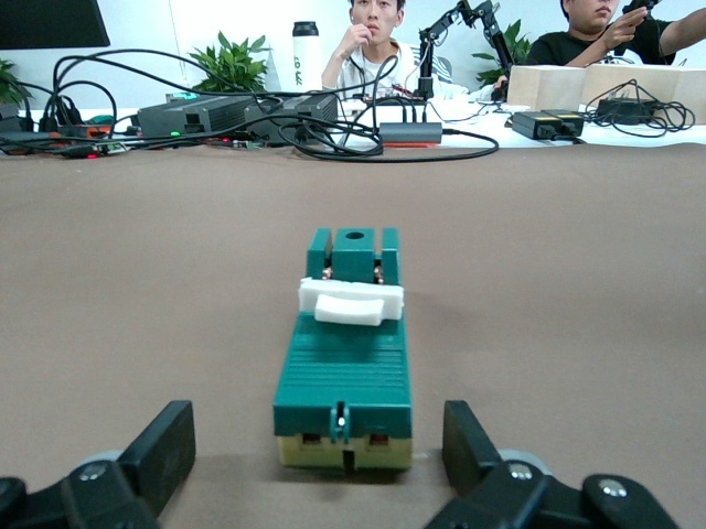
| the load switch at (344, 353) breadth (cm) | 4.2 |
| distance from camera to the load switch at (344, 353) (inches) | 5.9 |
